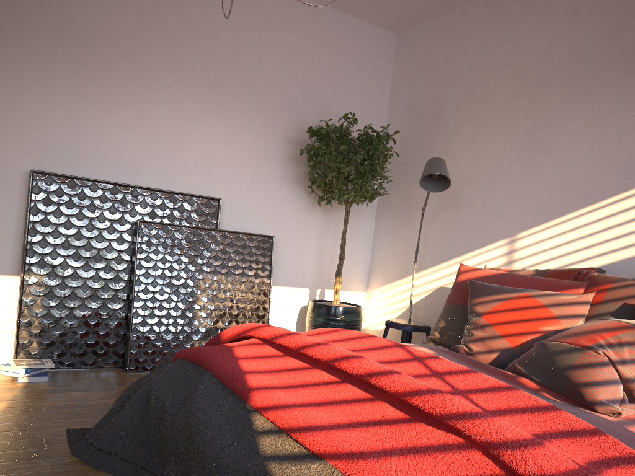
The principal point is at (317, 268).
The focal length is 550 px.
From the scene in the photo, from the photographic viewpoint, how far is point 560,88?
3407 mm

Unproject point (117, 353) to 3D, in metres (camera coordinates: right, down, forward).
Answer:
(-1.34, 0.57, 3.69)

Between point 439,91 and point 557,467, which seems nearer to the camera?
point 557,467

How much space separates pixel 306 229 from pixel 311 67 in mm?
1297

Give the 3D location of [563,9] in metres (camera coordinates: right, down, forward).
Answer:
(1.54, -1.62, 3.43)

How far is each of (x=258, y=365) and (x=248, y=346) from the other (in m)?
0.19

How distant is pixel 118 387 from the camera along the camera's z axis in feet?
10.7

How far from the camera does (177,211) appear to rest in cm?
387

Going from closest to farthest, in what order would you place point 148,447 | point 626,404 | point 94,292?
point 626,404, point 148,447, point 94,292

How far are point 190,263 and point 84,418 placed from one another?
1413 millimetres

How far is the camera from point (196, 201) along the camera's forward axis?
3942 millimetres

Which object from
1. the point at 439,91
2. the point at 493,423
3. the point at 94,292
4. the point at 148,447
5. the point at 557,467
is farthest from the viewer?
the point at 439,91

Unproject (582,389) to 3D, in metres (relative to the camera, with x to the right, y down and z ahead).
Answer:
(0.92, 0.42, 1.91)

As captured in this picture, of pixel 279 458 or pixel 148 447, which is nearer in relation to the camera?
pixel 279 458

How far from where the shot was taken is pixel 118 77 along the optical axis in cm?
367

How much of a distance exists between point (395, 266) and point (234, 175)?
152cm

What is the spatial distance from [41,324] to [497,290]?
108 inches

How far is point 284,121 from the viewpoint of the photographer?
14.3 ft

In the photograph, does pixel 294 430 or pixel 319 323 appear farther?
pixel 319 323

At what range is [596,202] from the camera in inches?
124

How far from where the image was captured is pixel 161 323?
12.2 feet

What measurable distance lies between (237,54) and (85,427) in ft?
9.29

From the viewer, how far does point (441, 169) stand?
3357 millimetres
